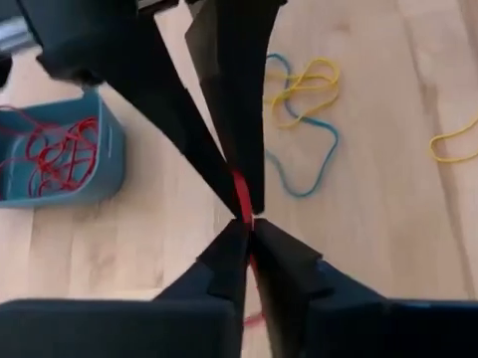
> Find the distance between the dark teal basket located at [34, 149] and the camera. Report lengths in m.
0.340m
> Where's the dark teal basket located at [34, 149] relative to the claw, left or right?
left
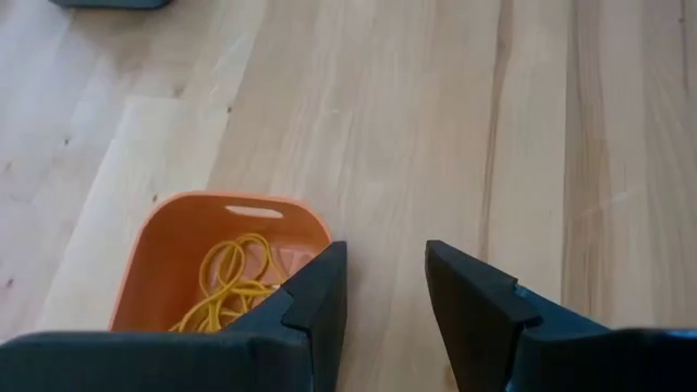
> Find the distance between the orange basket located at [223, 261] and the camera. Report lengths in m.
0.224m
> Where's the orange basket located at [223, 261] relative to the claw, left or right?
left
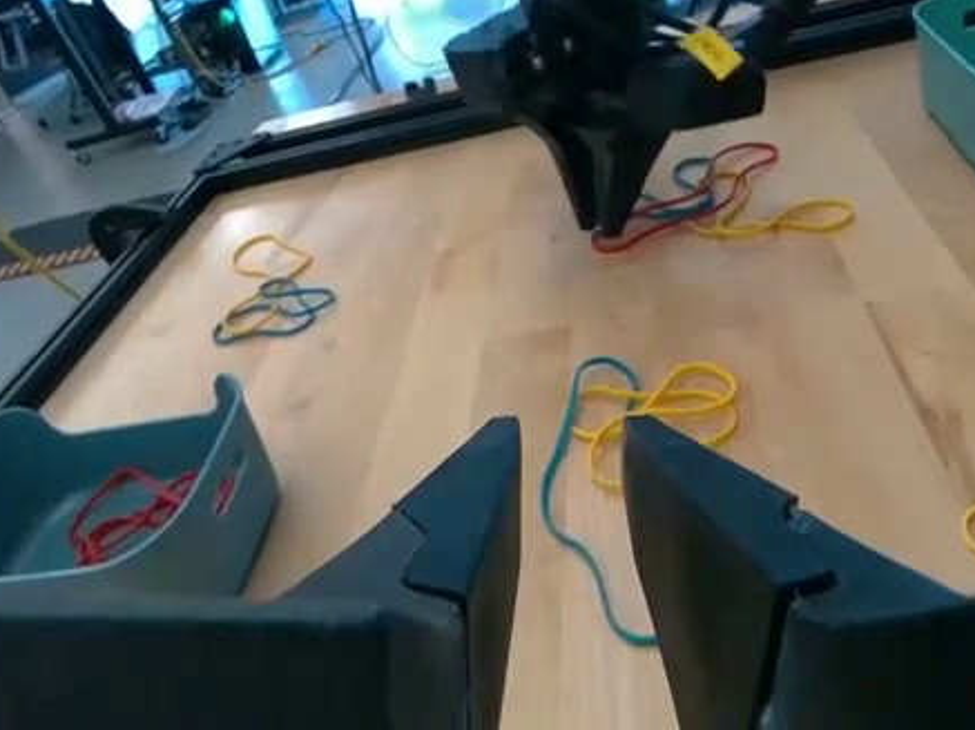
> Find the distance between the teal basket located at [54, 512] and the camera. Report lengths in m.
0.364m
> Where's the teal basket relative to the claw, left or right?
left
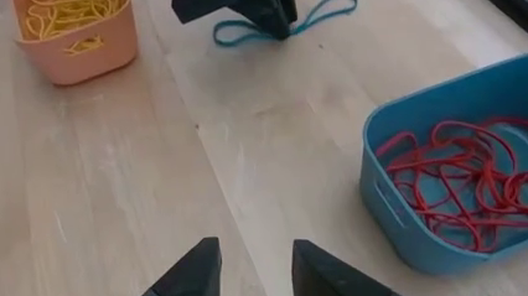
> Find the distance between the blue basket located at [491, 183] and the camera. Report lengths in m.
0.263m
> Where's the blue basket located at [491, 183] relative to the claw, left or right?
right
